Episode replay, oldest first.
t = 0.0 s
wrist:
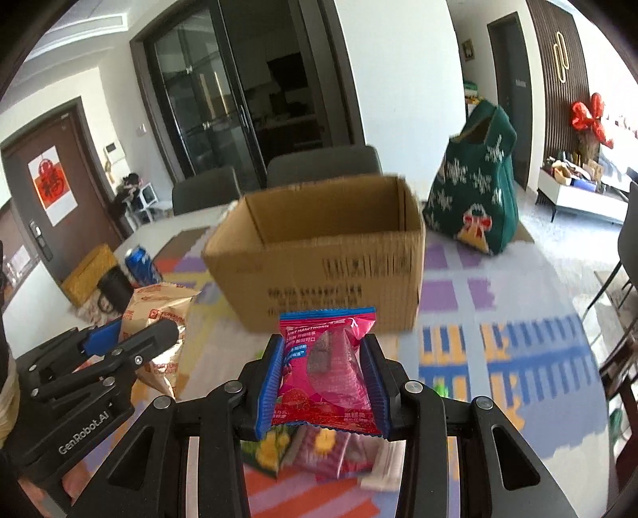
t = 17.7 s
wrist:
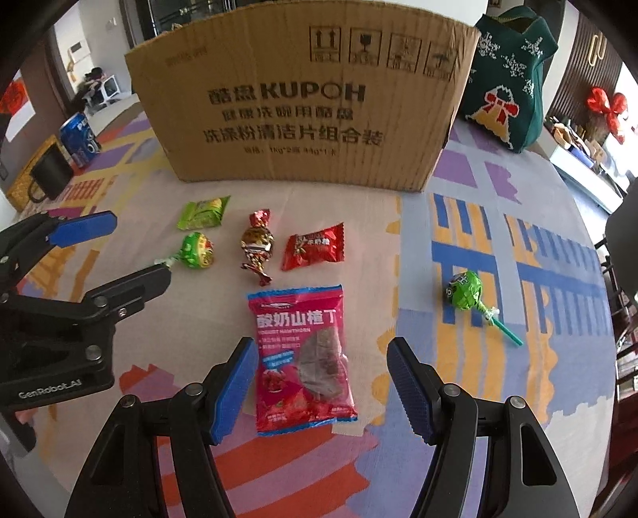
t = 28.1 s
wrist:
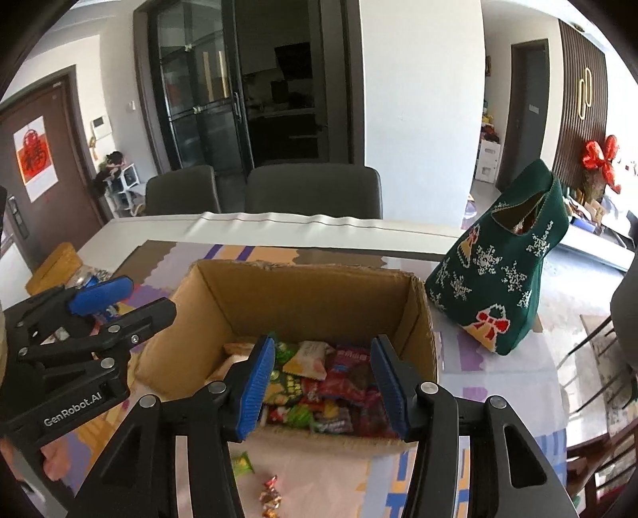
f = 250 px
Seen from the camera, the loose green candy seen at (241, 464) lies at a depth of 0.200 meters.
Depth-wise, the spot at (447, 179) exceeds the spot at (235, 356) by 0.851 meters.
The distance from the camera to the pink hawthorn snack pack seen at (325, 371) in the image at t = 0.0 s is 0.103 meters.
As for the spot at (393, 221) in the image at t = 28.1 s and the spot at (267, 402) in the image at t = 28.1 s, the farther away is the spot at (393, 221) in the image at t = 28.1 s.
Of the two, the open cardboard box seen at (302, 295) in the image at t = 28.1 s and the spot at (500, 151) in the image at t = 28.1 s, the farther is the spot at (500, 151) in the image at t = 28.1 s.
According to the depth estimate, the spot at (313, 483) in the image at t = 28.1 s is 0.195 meters from the camera.
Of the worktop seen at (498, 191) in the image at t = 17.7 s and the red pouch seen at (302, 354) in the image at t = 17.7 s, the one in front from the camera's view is the red pouch.
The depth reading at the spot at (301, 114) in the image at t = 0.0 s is 2.983 meters.
